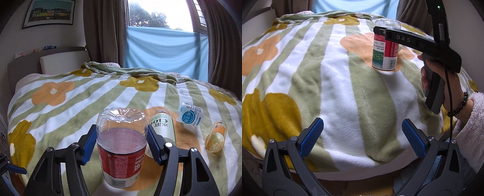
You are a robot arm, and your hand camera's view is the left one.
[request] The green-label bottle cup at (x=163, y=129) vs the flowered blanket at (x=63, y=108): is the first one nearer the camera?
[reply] yes
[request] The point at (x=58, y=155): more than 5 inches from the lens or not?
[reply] no
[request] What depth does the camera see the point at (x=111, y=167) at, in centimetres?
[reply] 9.5 centimetres
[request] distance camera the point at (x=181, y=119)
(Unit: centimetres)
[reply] 21.5 centimetres
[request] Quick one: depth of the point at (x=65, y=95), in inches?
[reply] 17.1 inches
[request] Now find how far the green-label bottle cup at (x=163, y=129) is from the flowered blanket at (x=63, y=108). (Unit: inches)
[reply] 14.9 inches
